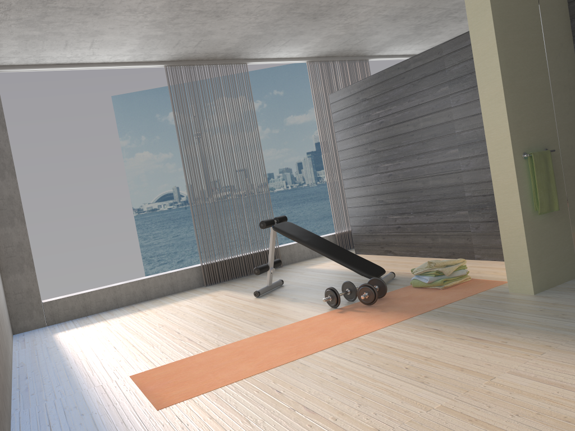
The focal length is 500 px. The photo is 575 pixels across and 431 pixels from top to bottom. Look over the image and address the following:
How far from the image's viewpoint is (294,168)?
3571 cm

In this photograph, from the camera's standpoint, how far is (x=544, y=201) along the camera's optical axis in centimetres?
341

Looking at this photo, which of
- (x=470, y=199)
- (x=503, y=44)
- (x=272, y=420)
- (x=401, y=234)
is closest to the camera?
(x=272, y=420)

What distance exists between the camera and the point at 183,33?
5125mm

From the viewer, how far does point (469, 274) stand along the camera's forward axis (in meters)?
4.35

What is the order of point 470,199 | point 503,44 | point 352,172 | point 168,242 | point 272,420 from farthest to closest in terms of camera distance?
point 168,242, point 352,172, point 470,199, point 503,44, point 272,420

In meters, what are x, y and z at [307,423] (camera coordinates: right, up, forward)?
(0.09, -0.89, 2.13)

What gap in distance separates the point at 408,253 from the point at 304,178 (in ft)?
98.9

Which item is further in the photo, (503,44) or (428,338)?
(503,44)

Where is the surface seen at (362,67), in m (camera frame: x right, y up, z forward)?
(1.12, 2.21, 7.45)

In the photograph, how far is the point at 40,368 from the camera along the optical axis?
3.72m

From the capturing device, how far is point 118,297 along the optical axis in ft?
18.7

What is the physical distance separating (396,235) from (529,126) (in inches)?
102

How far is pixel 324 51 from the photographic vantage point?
267 inches

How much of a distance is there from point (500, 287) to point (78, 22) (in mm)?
4149

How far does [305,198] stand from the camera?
118 ft

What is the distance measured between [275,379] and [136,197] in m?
35.1

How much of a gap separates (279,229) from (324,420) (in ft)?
9.12

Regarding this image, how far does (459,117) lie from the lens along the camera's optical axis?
480cm

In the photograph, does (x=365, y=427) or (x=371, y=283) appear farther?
(x=371, y=283)

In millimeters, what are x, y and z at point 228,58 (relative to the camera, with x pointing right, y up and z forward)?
(-742, 1986, 6301)

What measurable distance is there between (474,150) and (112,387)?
3690mm

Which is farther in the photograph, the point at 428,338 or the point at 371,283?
the point at 371,283
